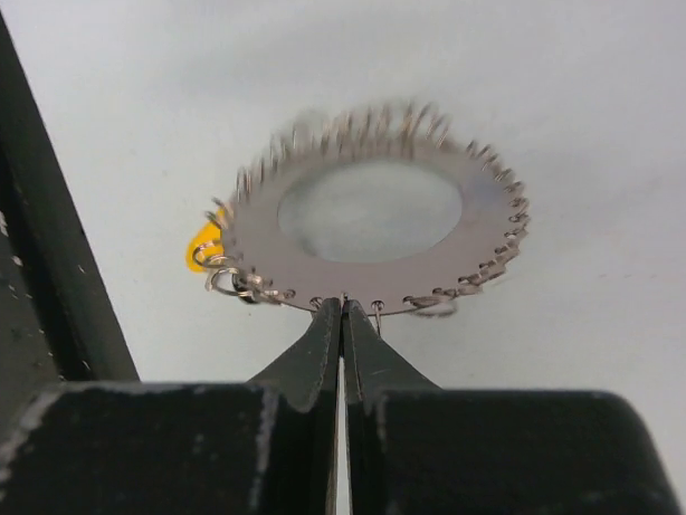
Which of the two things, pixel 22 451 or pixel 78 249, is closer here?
pixel 22 451

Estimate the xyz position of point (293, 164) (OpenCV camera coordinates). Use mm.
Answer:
(-29, -54, 256)

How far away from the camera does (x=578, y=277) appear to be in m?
0.27

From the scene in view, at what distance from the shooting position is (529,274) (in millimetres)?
265

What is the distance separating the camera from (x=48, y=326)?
0.854 feet

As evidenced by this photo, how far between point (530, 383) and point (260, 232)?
0.19 metres

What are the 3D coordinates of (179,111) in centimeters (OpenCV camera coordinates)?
(-9.9, -8.8, 26.3)

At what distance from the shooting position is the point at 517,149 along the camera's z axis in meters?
0.27

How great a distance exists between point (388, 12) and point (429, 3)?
0.085 feet

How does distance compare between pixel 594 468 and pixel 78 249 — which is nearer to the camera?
pixel 594 468

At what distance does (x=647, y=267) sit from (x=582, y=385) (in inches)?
3.29

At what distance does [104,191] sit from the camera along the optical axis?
0.860 ft

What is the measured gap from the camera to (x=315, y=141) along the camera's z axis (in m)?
0.26

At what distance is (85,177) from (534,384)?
0.30 metres

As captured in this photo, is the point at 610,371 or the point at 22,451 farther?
the point at 610,371

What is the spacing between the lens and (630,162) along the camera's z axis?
26.6 cm

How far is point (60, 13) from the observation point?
0.26 metres

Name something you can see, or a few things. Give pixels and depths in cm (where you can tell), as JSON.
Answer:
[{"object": "yellow key", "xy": [198, 255], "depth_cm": 26.1}, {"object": "keyring", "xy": [475, 239]}]
